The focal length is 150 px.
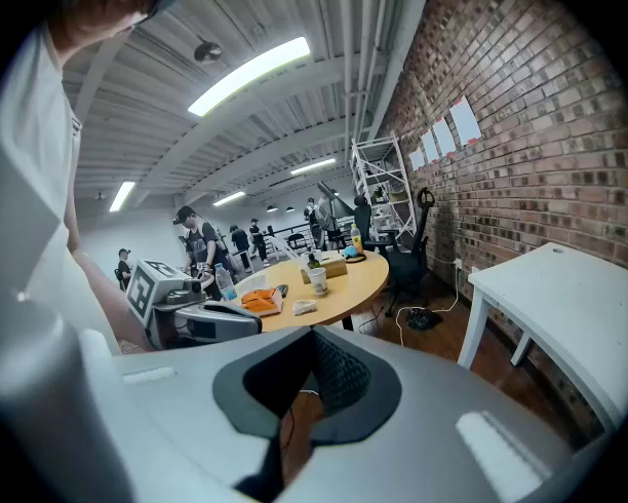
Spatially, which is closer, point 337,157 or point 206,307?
point 206,307

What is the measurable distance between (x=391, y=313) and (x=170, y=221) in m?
5.452

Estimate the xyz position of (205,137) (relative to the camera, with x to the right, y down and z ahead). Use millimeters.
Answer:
(-1702, -1807, 1788)

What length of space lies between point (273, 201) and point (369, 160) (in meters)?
2.967

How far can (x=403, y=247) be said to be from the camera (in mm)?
2628

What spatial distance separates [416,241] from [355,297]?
993 mm

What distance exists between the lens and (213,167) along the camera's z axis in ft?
10.582

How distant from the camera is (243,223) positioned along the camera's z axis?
14.573 feet

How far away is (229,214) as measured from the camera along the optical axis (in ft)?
14.350

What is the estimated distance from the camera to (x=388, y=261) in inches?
52.46

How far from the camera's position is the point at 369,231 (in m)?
2.242

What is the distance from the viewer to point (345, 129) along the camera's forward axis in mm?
2584

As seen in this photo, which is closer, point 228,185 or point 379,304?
point 379,304

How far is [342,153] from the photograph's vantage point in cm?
393.5

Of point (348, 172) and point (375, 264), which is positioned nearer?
point (375, 264)

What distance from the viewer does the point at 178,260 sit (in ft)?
11.110

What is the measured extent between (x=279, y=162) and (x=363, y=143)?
2.755m

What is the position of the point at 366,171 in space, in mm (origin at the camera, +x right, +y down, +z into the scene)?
(769, -1154, 2031)

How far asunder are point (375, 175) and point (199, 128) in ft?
9.251

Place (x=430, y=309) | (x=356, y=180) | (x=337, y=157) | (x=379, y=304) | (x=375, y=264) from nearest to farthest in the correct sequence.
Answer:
(x=375, y=264)
(x=430, y=309)
(x=379, y=304)
(x=356, y=180)
(x=337, y=157)

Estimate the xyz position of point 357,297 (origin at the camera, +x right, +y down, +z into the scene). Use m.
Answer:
(0.159, 0.167, 0.541)

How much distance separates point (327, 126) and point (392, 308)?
3598 mm

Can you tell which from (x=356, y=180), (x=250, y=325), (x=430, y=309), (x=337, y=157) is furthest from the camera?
(x=337, y=157)
